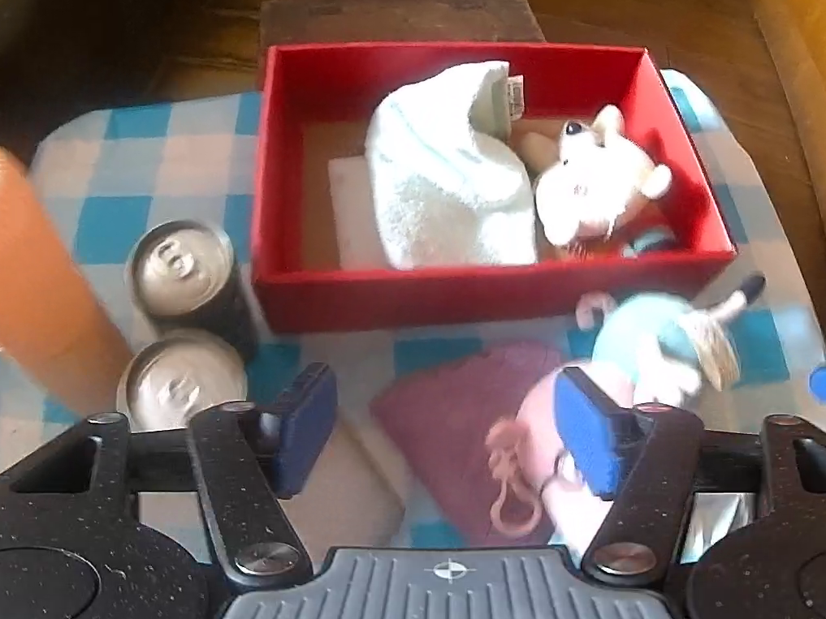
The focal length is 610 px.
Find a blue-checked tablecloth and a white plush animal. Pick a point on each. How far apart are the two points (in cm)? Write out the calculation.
Blue-checked tablecloth: at (183, 131), depth ≈ 42.7 cm
White plush animal: at (594, 191), depth ≈ 36.0 cm
Difference in the image plane ≈ 29.5 cm
Depth difference = 42.7 - 36.0 = 6.7 cm
Straight-line distance = √(difference in the image plane² + depth difference²) = √(29.5² + 6.7²) = 30.3 cm
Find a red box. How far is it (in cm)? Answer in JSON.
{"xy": [492, 289], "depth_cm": 33.4}
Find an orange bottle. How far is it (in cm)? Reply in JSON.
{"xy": [5, 260], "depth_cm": 17.9}
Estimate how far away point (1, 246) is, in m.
0.175
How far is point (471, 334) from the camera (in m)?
0.372
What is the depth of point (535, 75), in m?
0.442
